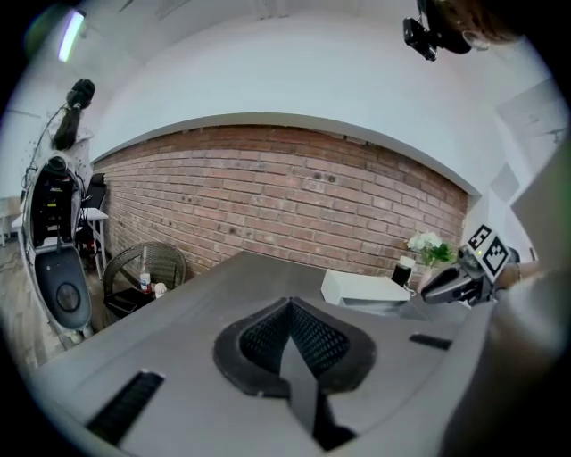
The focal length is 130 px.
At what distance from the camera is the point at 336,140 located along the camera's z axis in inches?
23.37

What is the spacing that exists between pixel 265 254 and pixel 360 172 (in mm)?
642

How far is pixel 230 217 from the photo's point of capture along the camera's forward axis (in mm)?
692

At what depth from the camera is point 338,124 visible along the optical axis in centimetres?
48.1

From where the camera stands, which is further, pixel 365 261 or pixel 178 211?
pixel 178 211

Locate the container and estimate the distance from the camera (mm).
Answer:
(360, 287), 344 mm

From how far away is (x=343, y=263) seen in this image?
2.106ft

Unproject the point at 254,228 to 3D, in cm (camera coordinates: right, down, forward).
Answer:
(-16.8, 0.1, 68.1)

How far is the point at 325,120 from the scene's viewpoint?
1.558ft

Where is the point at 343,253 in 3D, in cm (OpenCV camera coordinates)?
(27.8, 12.2, 63.8)

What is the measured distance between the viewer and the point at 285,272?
20.83 inches

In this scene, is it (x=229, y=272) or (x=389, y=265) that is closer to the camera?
(x=229, y=272)

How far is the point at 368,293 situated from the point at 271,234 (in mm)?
491

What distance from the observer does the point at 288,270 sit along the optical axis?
1.847ft

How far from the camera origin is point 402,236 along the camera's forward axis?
59.2 cm

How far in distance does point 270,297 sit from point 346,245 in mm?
456

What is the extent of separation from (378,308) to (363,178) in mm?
574
